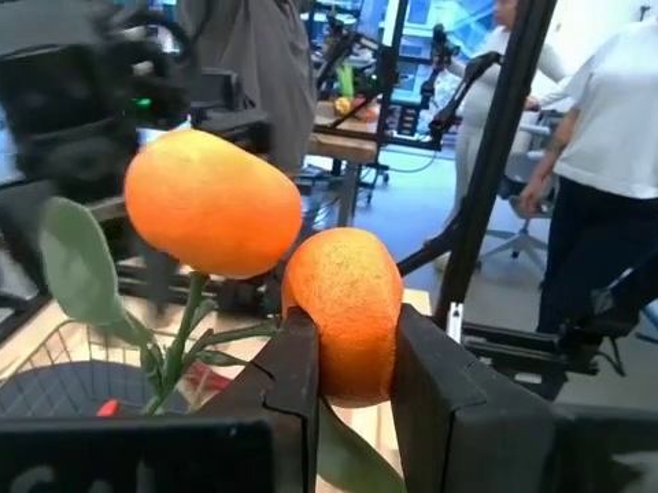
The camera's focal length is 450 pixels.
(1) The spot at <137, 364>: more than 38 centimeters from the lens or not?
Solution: Yep.
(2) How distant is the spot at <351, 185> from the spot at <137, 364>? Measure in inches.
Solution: 67.3 inches.
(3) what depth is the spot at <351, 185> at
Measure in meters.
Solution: 2.273 meters.
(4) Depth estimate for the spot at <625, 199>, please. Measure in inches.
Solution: 55.7 inches.
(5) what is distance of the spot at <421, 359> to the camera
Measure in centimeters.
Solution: 7.9 centimeters.
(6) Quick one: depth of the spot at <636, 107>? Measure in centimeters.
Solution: 134.8 centimeters.
